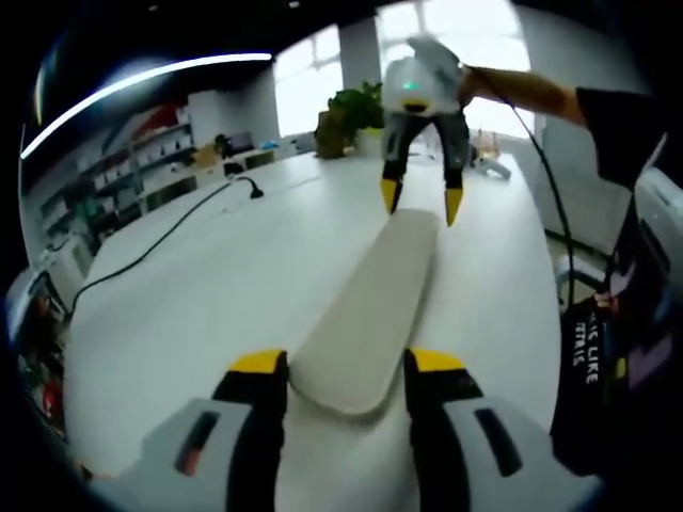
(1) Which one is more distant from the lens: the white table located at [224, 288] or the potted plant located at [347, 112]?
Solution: potted plant
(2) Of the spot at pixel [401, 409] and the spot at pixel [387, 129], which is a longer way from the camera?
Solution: spot at pixel [387, 129]
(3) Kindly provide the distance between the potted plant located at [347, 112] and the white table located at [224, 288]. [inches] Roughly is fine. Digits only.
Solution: 37
